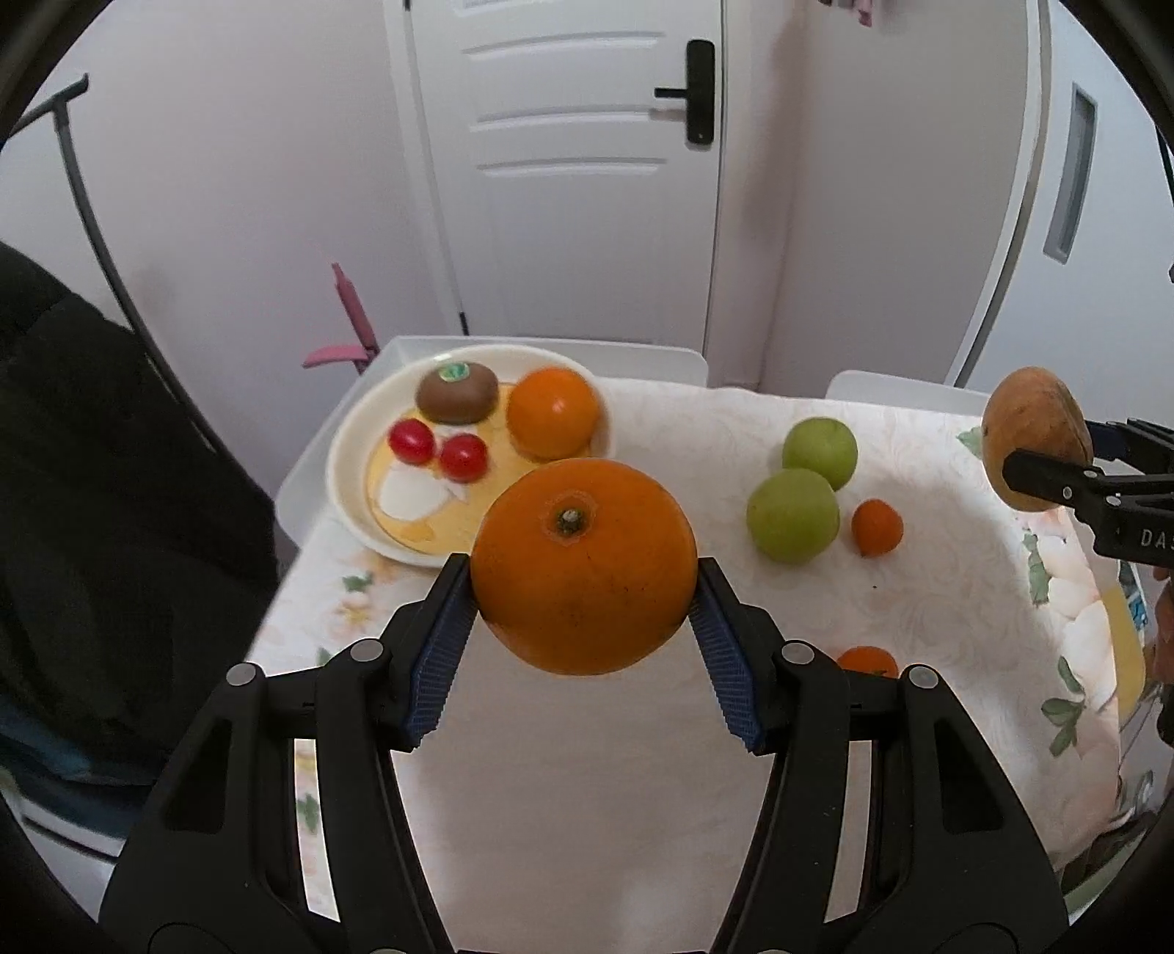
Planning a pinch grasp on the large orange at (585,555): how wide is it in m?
0.051 m

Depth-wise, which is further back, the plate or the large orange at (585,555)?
the plate

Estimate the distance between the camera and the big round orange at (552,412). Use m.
0.273 m

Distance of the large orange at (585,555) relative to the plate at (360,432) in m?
0.269 m

